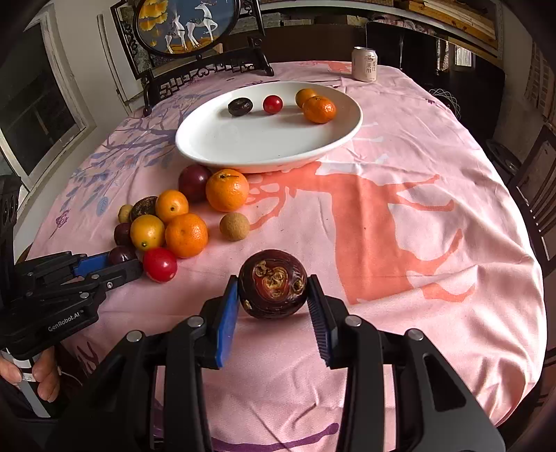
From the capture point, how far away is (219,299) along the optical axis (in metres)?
0.095

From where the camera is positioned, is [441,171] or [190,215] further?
[441,171]

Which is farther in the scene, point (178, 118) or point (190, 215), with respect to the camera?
point (178, 118)

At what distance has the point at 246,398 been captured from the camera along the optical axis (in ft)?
0.314

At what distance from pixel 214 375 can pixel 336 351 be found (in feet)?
0.289

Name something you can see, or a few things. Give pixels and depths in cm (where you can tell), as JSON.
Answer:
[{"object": "round dark brown fruit", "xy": [274, 296], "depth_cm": 10.5}, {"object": "dark stand", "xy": [187, 24]}, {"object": "small tan fruit", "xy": [234, 226], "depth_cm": 16.8}, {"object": "drink can", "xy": [364, 64], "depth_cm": 36.2}, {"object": "white oval plate", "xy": [243, 153], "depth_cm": 24.6}]

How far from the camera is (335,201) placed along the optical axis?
190 millimetres

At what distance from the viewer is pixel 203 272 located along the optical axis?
166 mm

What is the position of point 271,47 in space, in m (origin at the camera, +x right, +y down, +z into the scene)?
(-0.020, -1.023, 0.900)

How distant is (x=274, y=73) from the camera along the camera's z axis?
1.610ft

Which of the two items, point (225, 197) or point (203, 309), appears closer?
point (203, 309)

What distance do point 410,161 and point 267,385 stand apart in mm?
259

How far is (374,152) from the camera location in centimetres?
22.3

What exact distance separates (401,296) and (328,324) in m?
0.074

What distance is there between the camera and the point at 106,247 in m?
0.197

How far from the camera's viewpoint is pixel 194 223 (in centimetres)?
16.5

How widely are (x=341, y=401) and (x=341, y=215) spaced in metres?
0.146

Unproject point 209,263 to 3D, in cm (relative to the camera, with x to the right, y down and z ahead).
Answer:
(-5.4, 3.1, 17.1)
